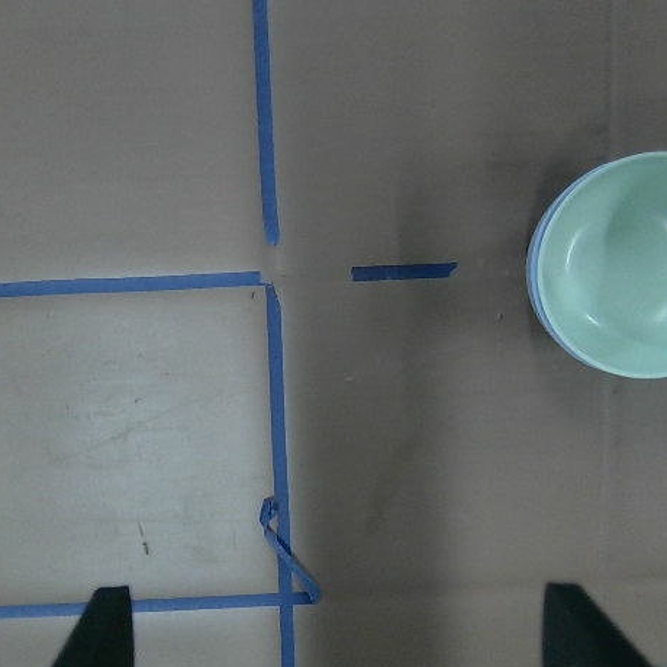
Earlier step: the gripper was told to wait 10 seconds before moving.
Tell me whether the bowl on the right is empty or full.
The visible part of the bowl is empty.

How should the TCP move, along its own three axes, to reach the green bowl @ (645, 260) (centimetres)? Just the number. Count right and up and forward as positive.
(23.3, 8.7, 31.2)

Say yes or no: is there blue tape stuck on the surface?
Yes, several strips of blue tape are on the surface.

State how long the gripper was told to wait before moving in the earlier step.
It was told to wait 10 seconds.

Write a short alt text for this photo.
Overhead view of a brownish-grey surface marked with strips of blue tape, with a pale green bowl at the right edge and dark gripper tips at the bottom.

